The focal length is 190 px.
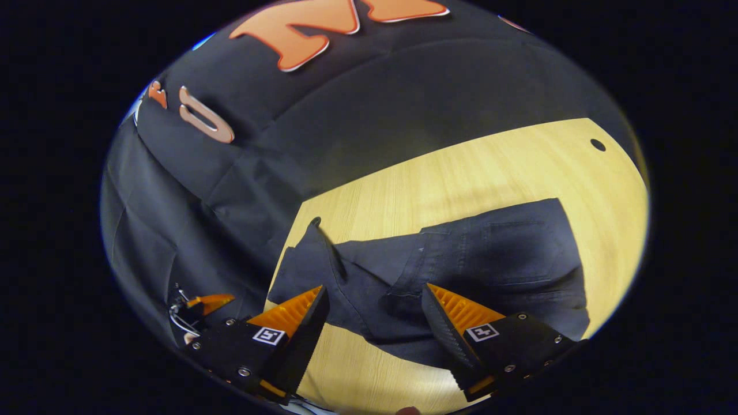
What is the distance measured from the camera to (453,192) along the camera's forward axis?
33.1 cm

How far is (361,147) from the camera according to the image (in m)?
0.420

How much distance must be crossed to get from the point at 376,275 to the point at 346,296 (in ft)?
0.217

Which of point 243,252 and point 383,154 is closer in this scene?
point 383,154

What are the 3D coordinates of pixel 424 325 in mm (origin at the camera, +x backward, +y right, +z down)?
(-174, 64, 152)

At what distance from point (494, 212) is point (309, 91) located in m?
0.415

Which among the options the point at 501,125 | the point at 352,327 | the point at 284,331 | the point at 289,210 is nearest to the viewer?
the point at 284,331

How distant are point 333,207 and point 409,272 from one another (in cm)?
35.9

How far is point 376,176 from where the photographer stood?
0.524 m

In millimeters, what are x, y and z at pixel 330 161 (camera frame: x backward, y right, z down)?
(-477, -108, -158)

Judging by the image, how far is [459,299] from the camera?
10.5 cm

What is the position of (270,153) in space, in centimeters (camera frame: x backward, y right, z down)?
(-45.8, -29.0, -19.8)

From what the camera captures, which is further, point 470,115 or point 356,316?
point 470,115

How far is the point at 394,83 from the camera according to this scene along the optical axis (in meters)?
0.258

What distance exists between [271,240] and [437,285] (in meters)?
0.787

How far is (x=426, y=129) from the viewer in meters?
0.352

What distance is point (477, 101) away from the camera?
260mm

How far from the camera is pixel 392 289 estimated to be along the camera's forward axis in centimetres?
23.8

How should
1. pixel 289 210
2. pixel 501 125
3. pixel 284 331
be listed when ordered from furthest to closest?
pixel 289 210 → pixel 501 125 → pixel 284 331

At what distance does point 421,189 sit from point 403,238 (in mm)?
140

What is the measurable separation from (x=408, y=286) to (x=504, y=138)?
0.440m

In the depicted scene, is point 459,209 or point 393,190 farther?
point 393,190

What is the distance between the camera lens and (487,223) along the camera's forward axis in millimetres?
228
